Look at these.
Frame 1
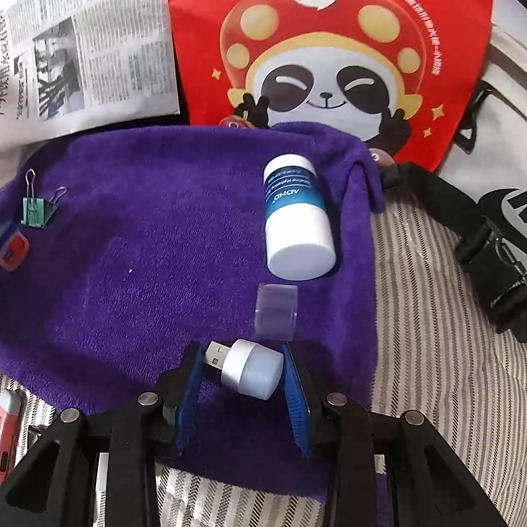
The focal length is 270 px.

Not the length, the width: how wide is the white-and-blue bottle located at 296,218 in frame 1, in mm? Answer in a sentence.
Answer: From the image, the width of the white-and-blue bottle located at 296,218 in frame 1 is estimated at 35 mm.
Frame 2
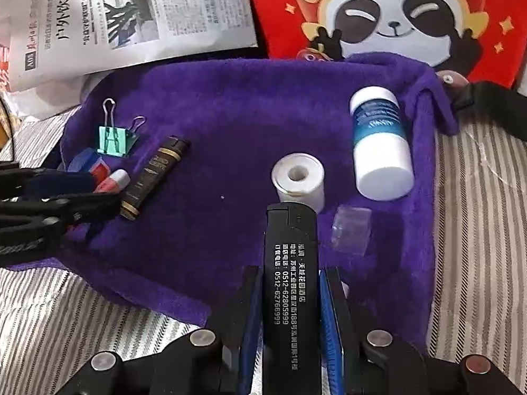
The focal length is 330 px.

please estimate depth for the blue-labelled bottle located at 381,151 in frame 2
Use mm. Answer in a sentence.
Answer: The estimated depth of the blue-labelled bottle located at 381,151 in frame 2 from the camera is 184 mm.
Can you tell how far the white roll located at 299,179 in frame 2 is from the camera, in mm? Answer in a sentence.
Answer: The white roll located at 299,179 in frame 2 appears at a camera distance of 198 mm.
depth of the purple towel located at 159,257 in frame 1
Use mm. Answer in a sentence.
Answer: The estimated depth of the purple towel located at 159,257 in frame 1 from the camera is 161 mm.
